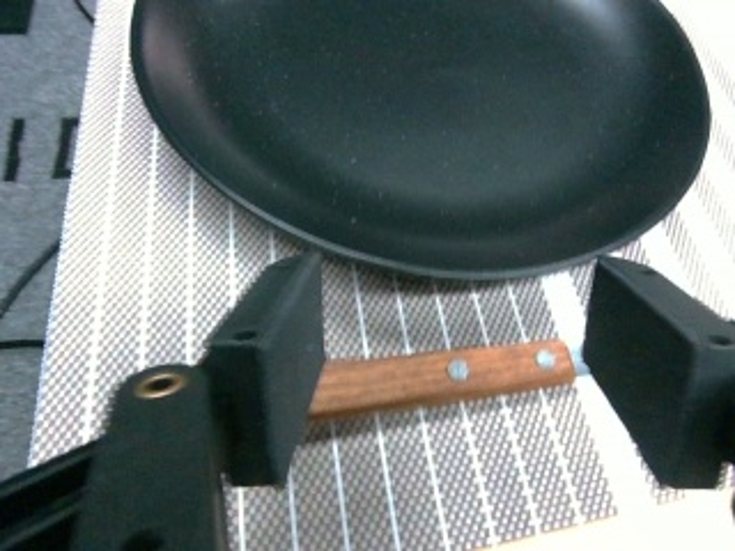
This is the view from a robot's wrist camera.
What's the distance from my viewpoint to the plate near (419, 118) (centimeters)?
The plate near (419, 118) sits about 19.2 cm away.

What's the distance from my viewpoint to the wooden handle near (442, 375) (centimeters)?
The wooden handle near (442, 375) sits about 13.9 cm away.

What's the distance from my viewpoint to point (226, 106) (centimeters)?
Point (226, 106) sits about 18.1 cm away.

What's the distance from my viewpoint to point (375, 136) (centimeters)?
Point (375, 136) sits about 18.5 cm away.

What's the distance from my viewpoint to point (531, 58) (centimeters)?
Point (531, 58) sits about 21.2 cm away.

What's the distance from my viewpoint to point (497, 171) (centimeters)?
Point (497, 171) sits about 18.1 cm away.

